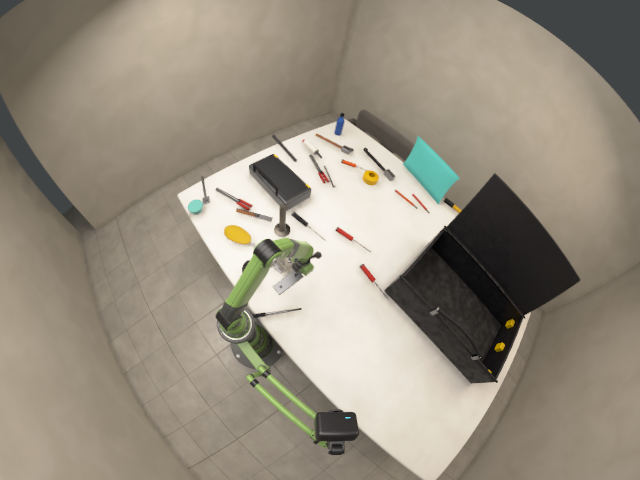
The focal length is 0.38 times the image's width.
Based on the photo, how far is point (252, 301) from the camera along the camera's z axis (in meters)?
1.211

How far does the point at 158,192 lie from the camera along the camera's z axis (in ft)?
7.504

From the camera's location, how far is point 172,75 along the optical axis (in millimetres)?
1509

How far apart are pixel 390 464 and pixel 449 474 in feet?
2.335

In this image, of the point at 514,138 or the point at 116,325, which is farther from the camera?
the point at 514,138

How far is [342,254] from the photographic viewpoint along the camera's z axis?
4.691 ft

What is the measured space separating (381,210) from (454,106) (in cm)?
164.4

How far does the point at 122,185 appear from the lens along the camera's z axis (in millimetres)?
1898

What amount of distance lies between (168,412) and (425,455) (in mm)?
1852

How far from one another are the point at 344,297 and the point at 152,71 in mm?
2330

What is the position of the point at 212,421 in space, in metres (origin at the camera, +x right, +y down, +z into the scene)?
(-0.825, 1.393, 1.358)

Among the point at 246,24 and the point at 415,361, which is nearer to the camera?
the point at 415,361

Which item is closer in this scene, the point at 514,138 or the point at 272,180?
the point at 272,180

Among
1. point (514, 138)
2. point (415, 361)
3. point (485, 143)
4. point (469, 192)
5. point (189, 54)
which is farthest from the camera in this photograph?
point (469, 192)

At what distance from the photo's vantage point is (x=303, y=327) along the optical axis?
3.889 feet

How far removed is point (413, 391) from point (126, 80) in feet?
9.838

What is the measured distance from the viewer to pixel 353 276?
1370 mm

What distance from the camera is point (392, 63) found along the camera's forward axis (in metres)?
2.247

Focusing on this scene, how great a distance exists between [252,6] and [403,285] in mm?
2610

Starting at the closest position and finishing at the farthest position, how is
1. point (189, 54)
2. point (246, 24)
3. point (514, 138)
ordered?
point (189, 54) < point (246, 24) < point (514, 138)

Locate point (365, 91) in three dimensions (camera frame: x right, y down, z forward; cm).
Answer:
(61.3, -199.9, 279.4)

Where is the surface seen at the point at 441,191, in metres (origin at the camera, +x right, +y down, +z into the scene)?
(0.944, -0.377, 1.691)

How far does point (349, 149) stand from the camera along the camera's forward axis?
1847 millimetres
